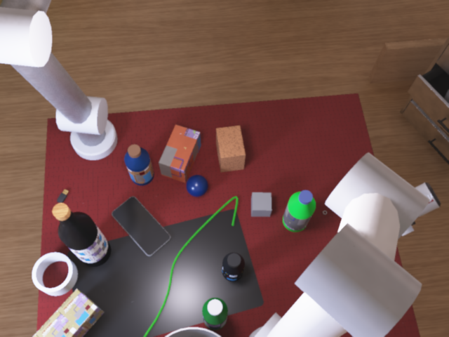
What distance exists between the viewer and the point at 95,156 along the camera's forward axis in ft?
4.235

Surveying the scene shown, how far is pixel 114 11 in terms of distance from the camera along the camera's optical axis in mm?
2514

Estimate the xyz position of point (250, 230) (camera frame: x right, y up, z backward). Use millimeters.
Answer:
(66, -157, -1240)

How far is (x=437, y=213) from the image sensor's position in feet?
6.841

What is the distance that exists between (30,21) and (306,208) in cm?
68.2

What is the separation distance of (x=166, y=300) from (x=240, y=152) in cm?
40.0

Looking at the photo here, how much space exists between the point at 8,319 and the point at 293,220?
51.26 inches

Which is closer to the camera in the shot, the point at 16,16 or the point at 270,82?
the point at 16,16

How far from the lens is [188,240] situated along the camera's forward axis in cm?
122.1

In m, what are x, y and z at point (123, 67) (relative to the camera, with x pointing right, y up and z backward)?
(-0.490, 0.490, -2.373)

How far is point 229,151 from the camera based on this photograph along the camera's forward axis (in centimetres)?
123.2

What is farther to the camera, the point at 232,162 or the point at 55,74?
the point at 232,162

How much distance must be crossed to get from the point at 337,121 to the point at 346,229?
83.8cm

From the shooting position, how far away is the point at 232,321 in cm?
114.7

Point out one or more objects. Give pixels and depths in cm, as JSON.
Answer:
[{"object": "ball", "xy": [197, 185], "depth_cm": 122.9}]

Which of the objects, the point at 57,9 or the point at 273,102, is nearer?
the point at 273,102

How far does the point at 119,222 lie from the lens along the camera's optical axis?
4.049 feet

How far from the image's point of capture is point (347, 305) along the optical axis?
553 mm
